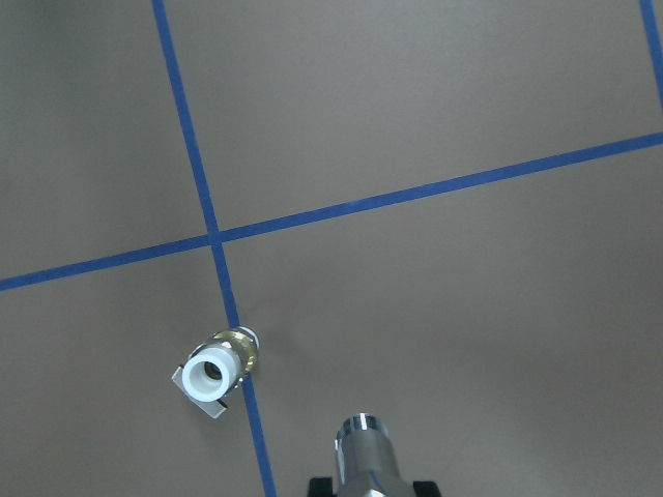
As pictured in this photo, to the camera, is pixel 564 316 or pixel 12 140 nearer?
pixel 564 316

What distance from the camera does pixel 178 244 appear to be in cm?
42.1

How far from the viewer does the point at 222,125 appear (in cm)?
41.4

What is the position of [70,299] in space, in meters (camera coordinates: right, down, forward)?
(-0.235, 0.048, 0.430)

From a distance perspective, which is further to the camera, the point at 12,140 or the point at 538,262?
the point at 12,140

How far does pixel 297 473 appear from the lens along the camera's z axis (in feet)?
1.381

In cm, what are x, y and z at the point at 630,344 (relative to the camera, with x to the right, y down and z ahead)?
(24.9, 8.1, 39.7)

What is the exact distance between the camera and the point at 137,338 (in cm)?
42.7

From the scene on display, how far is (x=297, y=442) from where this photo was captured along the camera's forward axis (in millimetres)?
420

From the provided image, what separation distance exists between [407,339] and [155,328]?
0.729 feet

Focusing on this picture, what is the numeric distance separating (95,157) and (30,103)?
78 mm

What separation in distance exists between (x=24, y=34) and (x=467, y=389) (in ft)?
1.638

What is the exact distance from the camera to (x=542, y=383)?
0.403 meters

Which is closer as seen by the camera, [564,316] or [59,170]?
[564,316]

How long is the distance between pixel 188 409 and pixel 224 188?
0.199 metres

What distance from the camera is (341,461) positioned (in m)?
0.171

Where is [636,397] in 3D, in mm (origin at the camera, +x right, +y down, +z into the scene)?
(255, 126, 398)

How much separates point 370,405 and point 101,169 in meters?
0.315

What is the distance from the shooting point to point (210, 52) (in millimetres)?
413

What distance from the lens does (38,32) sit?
42.2 cm

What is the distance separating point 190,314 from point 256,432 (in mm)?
120
